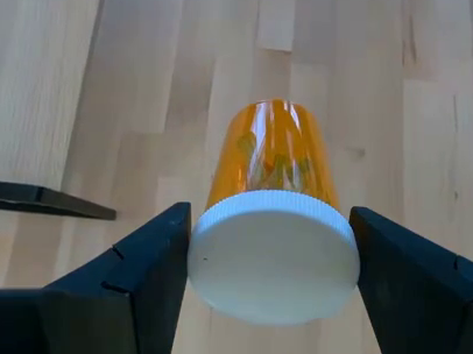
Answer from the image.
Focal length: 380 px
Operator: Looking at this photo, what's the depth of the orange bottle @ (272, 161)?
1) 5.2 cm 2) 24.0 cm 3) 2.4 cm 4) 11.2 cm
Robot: 4) 11.2 cm
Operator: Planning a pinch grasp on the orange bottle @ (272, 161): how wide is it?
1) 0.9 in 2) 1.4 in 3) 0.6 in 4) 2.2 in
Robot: 2) 1.4 in
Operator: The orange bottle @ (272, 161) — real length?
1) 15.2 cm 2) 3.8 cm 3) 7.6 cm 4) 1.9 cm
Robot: 3) 7.6 cm
